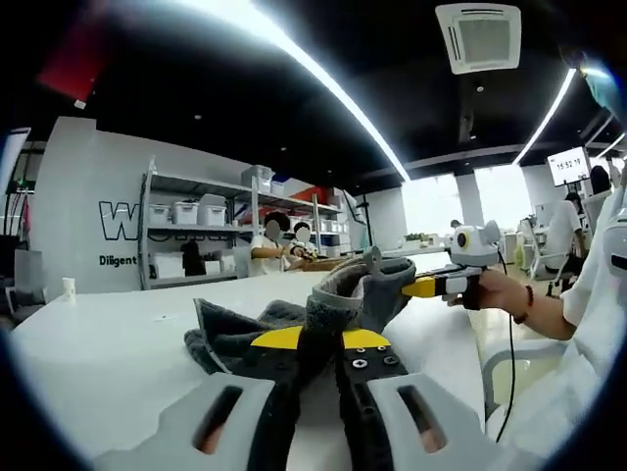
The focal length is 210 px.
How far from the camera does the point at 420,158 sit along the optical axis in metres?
3.828

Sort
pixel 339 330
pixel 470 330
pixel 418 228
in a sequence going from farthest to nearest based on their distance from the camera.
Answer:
pixel 418 228 → pixel 470 330 → pixel 339 330

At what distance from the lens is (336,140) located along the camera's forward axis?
3181 mm

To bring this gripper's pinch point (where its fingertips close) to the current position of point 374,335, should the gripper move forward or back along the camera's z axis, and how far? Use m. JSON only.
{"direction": "back", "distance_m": 0.028}

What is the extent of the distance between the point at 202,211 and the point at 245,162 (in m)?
1.916

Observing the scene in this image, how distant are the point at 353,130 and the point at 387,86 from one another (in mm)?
984

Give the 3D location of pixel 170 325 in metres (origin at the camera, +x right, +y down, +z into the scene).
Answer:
(-0.306, 0.185, 0.324)

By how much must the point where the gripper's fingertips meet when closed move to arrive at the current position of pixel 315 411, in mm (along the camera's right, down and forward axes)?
(1, 104, 10)

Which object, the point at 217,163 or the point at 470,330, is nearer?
the point at 470,330

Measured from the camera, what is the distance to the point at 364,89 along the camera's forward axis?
2144 mm

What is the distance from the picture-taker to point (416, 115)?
256.7 cm

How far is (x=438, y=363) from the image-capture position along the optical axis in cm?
18.9

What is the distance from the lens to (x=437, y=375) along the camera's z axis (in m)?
0.164

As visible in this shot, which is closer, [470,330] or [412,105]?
[470,330]

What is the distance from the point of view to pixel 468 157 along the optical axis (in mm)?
3475

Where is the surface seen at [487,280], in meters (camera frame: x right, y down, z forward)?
(0.270, 0.070, 0.242)

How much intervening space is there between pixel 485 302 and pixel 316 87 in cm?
263.4

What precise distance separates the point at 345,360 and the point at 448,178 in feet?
19.371

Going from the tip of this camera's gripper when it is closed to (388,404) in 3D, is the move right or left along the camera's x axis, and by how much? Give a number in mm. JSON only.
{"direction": "right", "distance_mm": 24}

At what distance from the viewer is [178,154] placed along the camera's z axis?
228.2cm

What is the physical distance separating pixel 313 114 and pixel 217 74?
4.707 feet

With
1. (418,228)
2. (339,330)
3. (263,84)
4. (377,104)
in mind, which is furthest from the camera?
(418,228)

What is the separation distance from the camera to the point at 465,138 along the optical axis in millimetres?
2947

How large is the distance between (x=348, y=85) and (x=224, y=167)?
7.189 feet

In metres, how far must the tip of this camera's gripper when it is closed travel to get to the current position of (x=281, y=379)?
0.064

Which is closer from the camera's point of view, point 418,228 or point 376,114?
point 376,114

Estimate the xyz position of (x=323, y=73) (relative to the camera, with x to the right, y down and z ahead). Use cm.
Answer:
(5.6, -150.0, 147.6)
